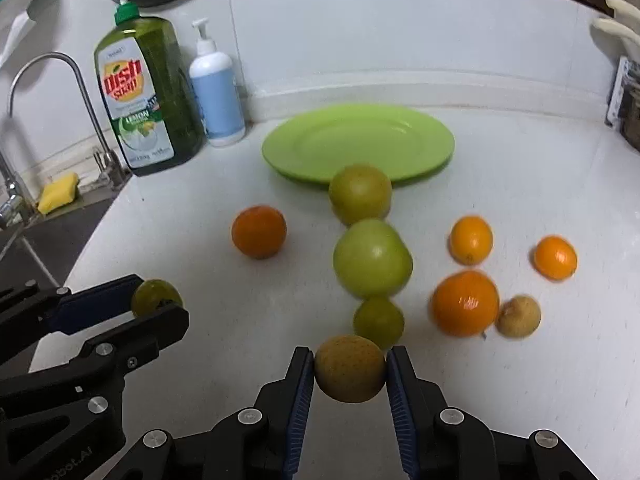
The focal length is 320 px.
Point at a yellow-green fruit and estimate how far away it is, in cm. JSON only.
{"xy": [349, 365], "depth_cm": 10.9}
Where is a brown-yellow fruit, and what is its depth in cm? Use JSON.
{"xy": [520, 316], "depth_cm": 17.0}
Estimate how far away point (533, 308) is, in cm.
17.0
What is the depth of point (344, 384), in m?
0.107
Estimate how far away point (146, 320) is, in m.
0.112
